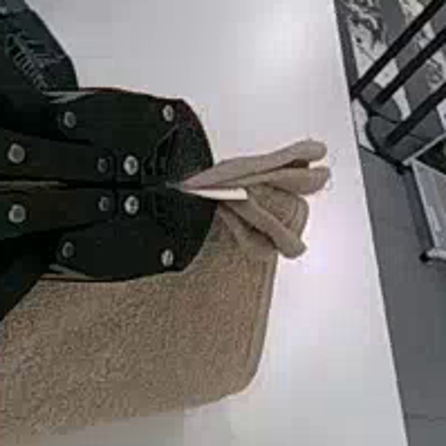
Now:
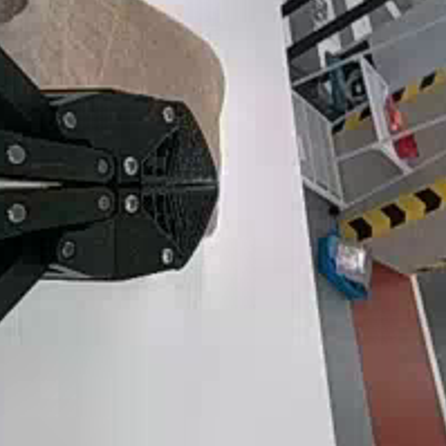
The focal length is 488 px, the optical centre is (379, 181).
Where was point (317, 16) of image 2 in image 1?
[432, 79]
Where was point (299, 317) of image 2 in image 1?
out of view
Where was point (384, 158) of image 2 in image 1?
out of view
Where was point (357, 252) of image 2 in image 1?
out of view
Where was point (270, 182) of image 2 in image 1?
[333, 351]
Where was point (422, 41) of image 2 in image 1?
out of view
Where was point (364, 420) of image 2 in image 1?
out of view
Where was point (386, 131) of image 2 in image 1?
out of view
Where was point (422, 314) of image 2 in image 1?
out of view
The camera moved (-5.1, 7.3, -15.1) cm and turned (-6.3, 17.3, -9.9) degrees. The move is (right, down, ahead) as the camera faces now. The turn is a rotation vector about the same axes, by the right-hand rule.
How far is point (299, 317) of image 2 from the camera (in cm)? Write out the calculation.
Match in image 1: out of view, so can't triangulate
Estimated depth ≈ 45.7 cm
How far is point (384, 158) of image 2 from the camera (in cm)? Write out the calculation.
Match in image 1: out of view, so can't triangulate
Estimated depth ≈ 245.4 cm
